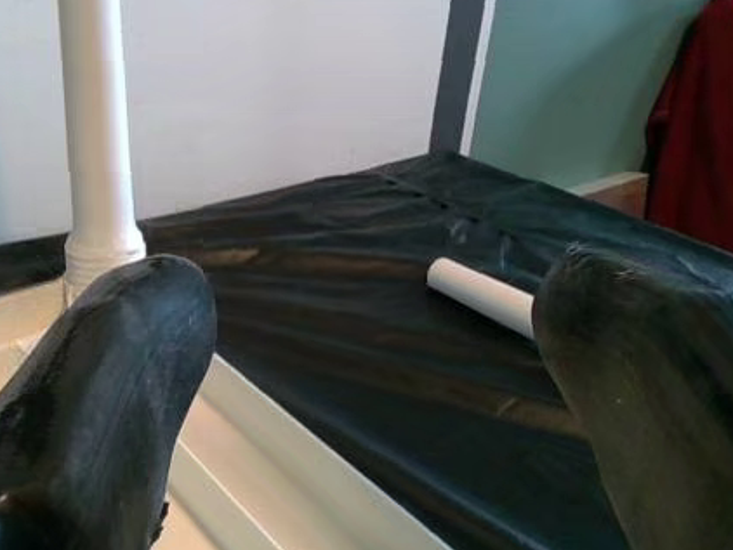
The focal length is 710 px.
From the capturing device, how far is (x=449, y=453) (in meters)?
0.390

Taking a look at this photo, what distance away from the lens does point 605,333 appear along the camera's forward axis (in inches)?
3.37

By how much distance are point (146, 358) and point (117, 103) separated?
0.347 metres

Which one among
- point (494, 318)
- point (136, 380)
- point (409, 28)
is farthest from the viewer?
point (409, 28)

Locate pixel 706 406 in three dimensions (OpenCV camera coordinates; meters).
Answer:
(0.032, 0.012, 0.069)

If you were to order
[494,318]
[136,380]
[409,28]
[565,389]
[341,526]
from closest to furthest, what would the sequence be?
1. [136,380]
2. [565,389]
3. [341,526]
4. [494,318]
5. [409,28]

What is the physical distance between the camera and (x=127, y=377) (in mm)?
69

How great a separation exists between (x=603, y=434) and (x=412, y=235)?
58.8cm

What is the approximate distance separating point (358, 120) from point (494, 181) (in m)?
0.177

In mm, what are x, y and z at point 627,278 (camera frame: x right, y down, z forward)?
(31, 0, 86)

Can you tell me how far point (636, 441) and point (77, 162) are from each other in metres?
0.375

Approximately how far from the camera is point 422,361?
0.472 m

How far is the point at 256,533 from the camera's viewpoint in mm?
308

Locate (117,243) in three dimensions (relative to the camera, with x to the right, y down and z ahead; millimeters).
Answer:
(-147, -19, 407)

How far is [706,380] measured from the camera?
7.0 cm

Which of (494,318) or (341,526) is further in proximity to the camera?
(494,318)

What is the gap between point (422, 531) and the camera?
306 millimetres

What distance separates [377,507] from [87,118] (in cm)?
25.6

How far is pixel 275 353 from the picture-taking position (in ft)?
1.511

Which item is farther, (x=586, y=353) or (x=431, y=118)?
(x=431, y=118)

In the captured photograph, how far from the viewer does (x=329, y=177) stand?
2.609ft

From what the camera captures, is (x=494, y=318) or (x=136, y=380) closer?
(x=136, y=380)

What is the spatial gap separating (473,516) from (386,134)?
0.579 meters
